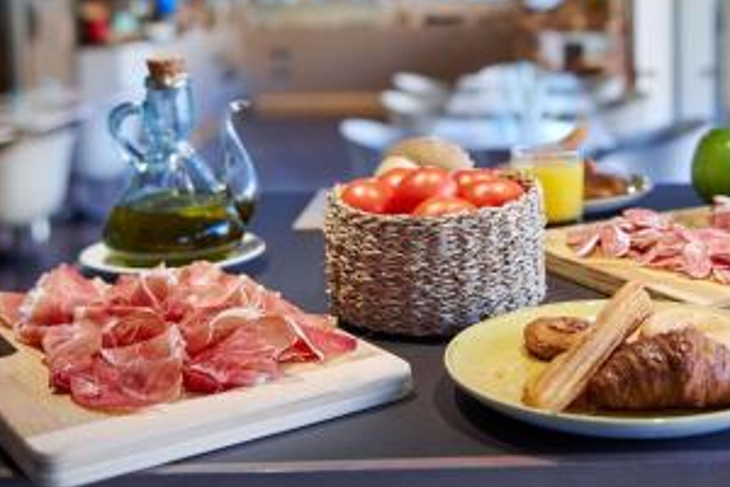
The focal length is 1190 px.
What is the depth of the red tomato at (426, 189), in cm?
147.4
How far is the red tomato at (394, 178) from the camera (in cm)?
149.4
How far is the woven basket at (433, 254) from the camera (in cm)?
138.0
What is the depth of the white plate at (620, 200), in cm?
214.3
